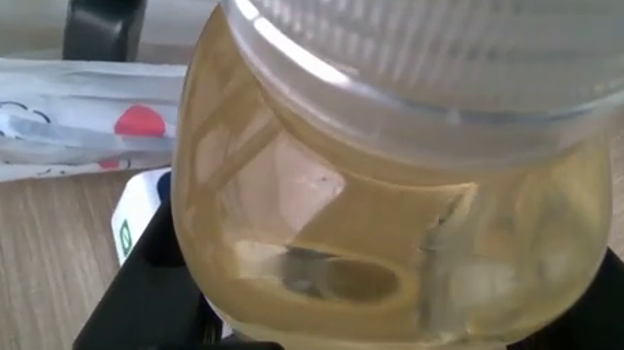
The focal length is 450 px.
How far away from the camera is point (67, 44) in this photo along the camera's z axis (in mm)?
262

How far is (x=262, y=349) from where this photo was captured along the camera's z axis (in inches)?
2.63

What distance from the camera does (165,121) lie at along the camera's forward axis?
0.856 ft

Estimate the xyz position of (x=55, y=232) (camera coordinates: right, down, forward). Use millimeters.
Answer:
(-150, 33, 257)

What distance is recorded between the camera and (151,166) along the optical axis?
30.3cm

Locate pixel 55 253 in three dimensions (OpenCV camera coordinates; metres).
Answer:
(-0.146, 0.045, 0.250)

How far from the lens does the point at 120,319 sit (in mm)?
75

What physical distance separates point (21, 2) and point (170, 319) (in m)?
0.348

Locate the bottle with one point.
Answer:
[402, 181]

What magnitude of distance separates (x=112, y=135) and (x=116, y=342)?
0.213m

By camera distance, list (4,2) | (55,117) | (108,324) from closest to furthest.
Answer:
(108,324) → (55,117) → (4,2)

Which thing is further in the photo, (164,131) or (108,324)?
(164,131)

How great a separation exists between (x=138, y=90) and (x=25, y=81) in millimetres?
55

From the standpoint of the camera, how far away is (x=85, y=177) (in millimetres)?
285

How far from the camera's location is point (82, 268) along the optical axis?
25.3 centimetres

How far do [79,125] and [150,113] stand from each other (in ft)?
0.129

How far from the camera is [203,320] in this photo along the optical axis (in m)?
0.078

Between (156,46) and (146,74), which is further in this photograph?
(156,46)
